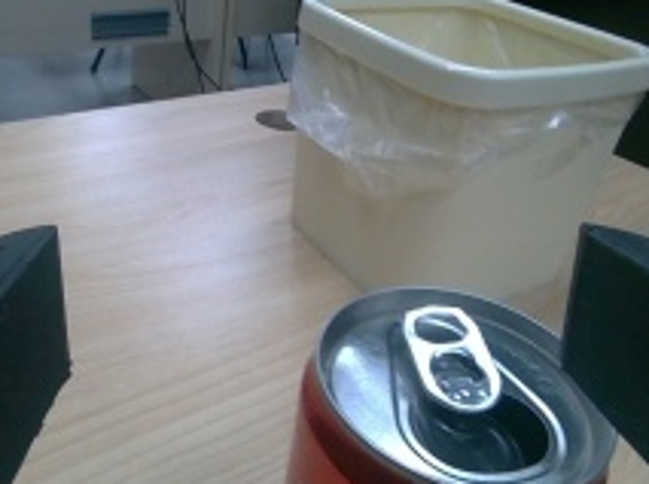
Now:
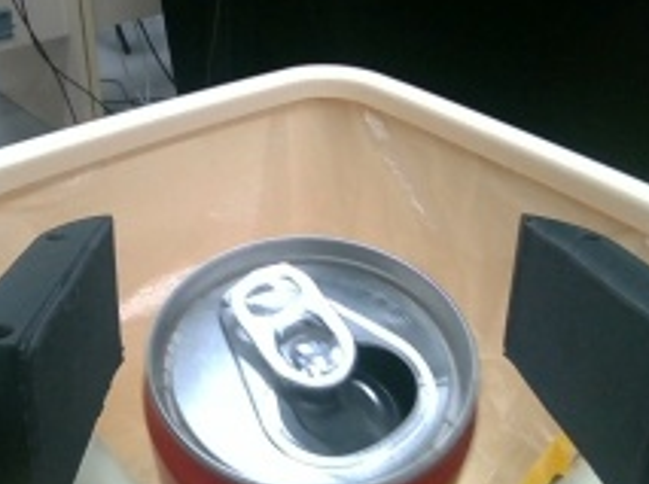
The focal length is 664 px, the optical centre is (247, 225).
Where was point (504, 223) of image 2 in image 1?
[548, 68]
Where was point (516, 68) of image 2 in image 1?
hidden
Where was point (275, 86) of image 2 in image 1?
out of view
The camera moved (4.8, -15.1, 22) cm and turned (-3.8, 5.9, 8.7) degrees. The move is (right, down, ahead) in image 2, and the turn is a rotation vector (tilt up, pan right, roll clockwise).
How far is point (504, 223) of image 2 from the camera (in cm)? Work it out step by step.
Match in image 1: (548, 68)
Lens distortion: small
With the camera's turn undone = (548, 68) rotated by (3.8, -5.9, -8.7) degrees = (445, -10)
Shift in y = -10 - 223 = -233 px
Pixels from centre = -10 - 225 = -235 px
Depth = (focal length * move down - pixels from centre * move ahead) / shift = (664 * (-15.1) - (-235) * 22) / (-233) = (-10026.4 - (-5170)) / (-233) = -4856.4 / (-233) = 20.8 cm
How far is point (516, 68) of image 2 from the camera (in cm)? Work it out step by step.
Match in image 1: hidden, so can't triangulate
Depth by eye: about 97.3 cm
